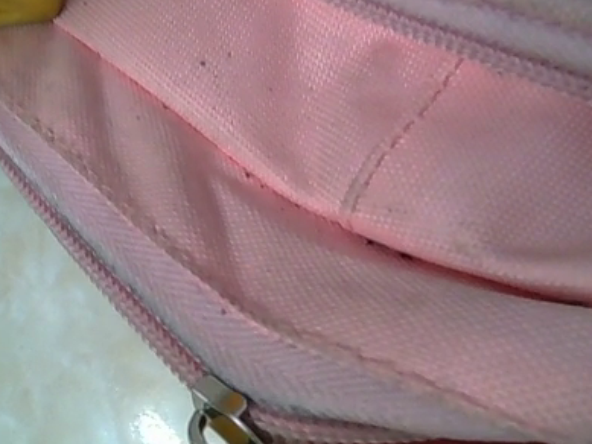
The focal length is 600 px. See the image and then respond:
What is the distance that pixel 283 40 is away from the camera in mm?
92

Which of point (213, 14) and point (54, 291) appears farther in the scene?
point (54, 291)

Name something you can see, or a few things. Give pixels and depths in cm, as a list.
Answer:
- slider (219, 412): 7.5 cm

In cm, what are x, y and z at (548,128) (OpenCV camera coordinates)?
(3.1, -1.2, 7.8)

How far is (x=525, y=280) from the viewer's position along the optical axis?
0.239ft

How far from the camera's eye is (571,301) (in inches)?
2.86

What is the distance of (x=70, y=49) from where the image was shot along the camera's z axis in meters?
0.104

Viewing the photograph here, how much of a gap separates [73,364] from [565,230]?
13.8 centimetres

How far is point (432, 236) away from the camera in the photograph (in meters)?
0.076

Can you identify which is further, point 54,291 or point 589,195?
point 54,291

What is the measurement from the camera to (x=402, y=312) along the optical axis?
71 mm

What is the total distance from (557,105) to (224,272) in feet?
0.154

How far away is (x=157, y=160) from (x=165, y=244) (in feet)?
0.052

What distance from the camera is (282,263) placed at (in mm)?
77

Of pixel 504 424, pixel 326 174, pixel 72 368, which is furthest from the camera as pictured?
pixel 72 368

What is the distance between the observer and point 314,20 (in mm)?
91

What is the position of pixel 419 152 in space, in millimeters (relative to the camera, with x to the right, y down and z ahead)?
(16, -9, 80)

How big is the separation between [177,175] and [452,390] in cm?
4.7
